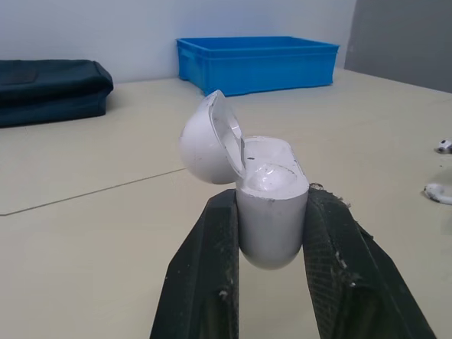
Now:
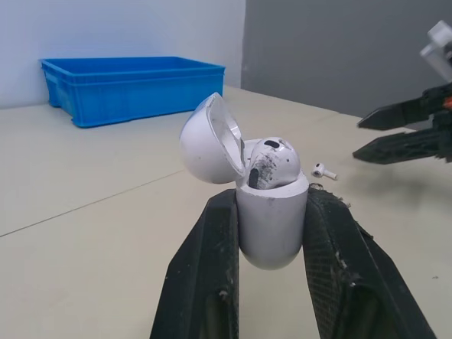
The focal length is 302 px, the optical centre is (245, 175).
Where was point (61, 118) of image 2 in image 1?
[190, 90]
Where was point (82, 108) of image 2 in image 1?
[211, 80]
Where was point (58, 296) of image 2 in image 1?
hidden
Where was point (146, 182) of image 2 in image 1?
hidden
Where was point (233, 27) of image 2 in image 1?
[346, 5]
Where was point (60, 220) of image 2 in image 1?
hidden
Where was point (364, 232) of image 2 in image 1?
on the gripper
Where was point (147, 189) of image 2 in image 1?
hidden
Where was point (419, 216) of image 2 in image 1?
out of view
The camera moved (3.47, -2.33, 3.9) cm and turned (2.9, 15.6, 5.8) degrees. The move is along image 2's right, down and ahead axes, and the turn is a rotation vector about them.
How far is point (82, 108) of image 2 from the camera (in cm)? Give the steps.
In image 1: (211, 80)
Lens distortion: small
With the camera's turn undone = (211, 80) rotated by (-2.9, -15.6, -5.8) degrees = (115, 99)
Disparity in x = 115 - 82 = 33 px
Pixels from centre = 115 - 245 = -130 px
Depth = (focal length * move right - pixels from centre * move ahead) / disparity = (302 * 3.47 - (-130) * 3.9) / 33 = (1047.94 - (-507)) / 33 = 1554.94 / 33 = 47.1 cm
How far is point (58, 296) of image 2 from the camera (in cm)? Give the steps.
In image 1: hidden, so can't triangulate
Estimated depth ~ 18.8 cm
